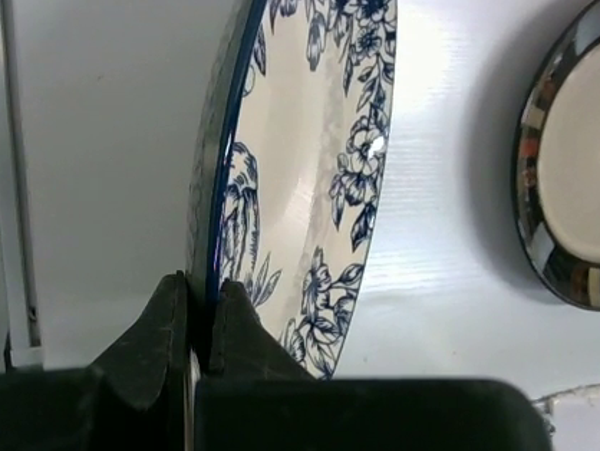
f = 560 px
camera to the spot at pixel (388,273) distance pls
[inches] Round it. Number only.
14
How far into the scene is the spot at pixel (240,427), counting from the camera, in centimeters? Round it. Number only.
3
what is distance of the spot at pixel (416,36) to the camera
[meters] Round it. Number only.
0.33
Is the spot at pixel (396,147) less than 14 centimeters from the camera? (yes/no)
No
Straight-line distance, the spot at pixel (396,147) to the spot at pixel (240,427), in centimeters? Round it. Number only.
32
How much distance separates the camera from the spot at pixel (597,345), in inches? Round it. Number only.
18
